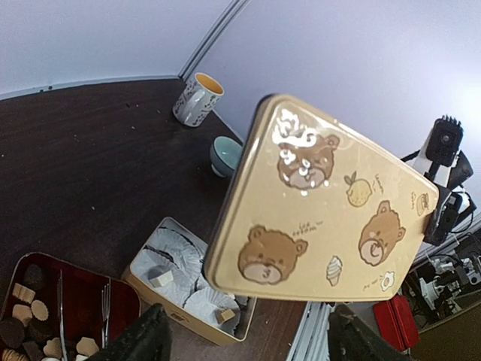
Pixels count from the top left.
- Along the approach direction, how far must the gripper still advance to reach the chocolate at (34, 276), in mm? Answer in JSON.
- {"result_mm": 84}
- I'm aiming for the chocolate at (34, 276): left or right from here? Answer in JSON.
- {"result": "left"}
